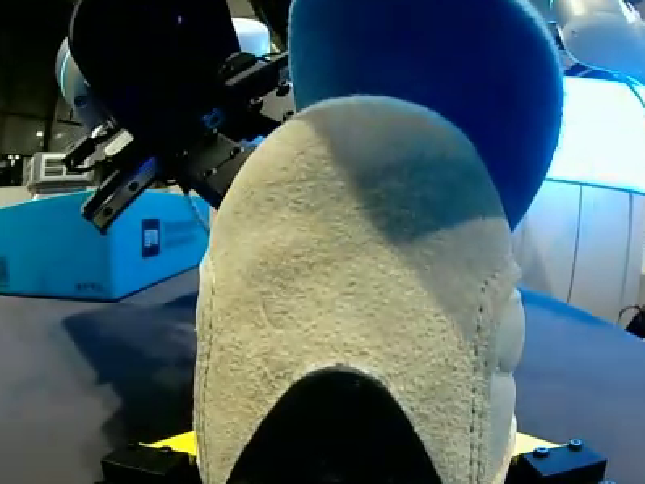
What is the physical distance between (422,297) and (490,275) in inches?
0.57

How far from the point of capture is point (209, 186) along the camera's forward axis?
126 mm

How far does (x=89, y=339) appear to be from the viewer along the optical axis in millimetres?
250

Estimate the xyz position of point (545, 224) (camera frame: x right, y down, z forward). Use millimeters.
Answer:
(1517, -178, 1997)

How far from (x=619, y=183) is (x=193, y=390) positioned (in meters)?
2.028

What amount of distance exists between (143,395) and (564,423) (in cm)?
25.0

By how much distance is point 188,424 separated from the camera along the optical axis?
148mm

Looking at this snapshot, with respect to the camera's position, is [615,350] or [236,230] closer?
[236,230]

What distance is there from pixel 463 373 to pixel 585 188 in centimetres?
265.9

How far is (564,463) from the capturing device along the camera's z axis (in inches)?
2.03

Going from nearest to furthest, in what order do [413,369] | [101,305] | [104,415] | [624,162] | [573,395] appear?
[413,369] < [104,415] < [573,395] < [101,305] < [624,162]

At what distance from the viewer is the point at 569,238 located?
1969 millimetres

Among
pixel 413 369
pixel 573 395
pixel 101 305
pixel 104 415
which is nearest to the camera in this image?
pixel 413 369

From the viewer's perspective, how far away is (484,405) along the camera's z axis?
0.170 feet

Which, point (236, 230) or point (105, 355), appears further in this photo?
point (105, 355)

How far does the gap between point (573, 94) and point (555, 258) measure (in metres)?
1.159

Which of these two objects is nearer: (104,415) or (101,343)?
(104,415)

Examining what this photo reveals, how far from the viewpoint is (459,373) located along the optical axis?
2.04 inches

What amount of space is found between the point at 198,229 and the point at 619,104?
208.9 centimetres

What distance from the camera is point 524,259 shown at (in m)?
2.052

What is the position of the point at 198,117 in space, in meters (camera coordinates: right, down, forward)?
(-0.054, -0.056, 0.136)

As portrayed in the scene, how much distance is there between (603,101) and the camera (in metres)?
1.303

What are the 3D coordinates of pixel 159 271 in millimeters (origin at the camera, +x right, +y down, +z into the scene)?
(-257, 37, 494)
